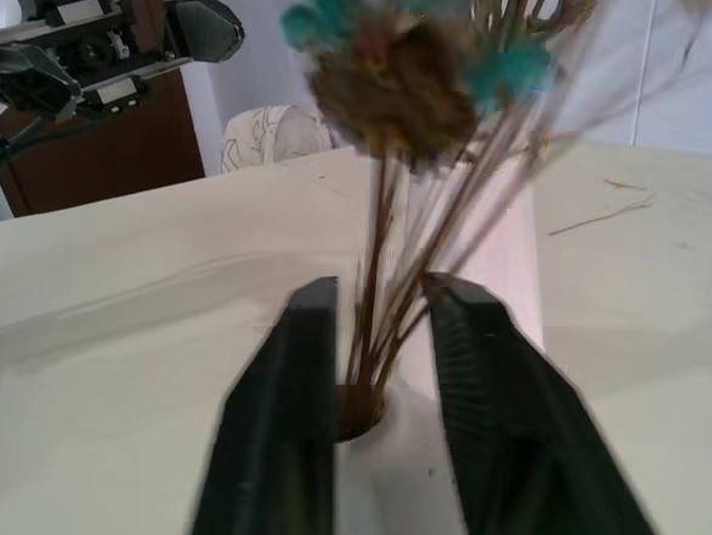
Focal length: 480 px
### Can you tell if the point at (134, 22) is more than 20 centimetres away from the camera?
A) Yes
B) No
A

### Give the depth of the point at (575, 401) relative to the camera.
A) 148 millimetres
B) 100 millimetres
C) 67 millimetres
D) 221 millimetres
C

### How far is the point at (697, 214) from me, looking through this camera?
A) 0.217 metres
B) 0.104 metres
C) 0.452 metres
C

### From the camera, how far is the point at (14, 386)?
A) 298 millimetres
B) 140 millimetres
A

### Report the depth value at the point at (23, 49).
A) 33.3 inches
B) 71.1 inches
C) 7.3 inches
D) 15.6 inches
C

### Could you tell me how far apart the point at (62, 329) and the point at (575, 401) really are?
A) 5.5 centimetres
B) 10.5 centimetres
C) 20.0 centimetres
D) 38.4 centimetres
D

